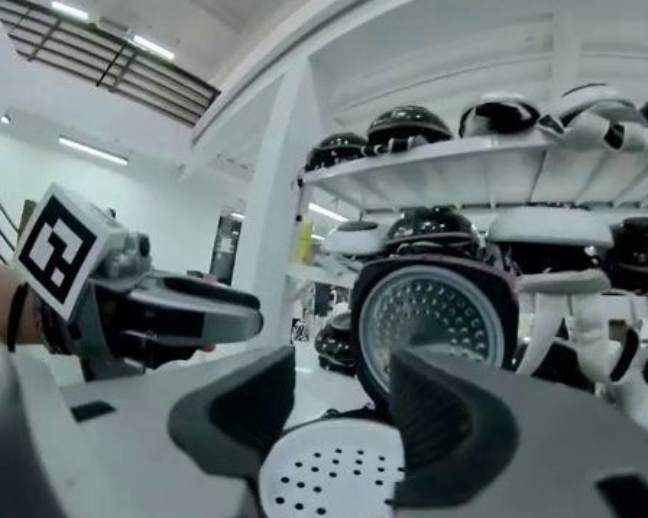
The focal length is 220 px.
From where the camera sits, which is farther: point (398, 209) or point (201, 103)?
point (201, 103)

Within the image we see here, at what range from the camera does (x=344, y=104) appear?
1639 millimetres

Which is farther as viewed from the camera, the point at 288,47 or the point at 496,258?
the point at 288,47

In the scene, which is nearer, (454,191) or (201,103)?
(454,191)

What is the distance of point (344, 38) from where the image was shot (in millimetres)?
812

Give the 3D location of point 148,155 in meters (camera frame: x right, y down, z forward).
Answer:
(-3.225, -1.774, 3.144)

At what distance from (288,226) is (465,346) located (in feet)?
2.82

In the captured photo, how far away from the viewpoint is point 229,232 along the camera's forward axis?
4777mm

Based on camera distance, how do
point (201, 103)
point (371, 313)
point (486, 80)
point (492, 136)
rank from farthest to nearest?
point (201, 103), point (486, 80), point (492, 136), point (371, 313)

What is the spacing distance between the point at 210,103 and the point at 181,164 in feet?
3.65

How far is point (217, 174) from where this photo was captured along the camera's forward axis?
10.899ft

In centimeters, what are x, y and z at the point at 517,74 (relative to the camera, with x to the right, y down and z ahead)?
(129.6, -123.4, 83.8)

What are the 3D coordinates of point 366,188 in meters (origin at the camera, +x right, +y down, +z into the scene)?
(0.198, -0.329, 0.973)

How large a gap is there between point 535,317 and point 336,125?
7.242 ft

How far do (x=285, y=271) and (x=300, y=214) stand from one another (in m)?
0.26

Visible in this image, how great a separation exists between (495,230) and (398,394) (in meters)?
0.64

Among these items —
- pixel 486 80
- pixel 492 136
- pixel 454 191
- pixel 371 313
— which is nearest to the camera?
pixel 371 313

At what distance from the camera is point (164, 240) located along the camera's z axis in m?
3.52

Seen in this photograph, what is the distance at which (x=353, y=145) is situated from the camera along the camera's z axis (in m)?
0.83

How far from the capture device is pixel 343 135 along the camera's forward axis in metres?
0.88

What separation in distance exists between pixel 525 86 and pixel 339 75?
4.471 feet

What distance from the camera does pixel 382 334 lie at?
0.36 m

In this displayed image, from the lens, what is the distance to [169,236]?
3.58 meters
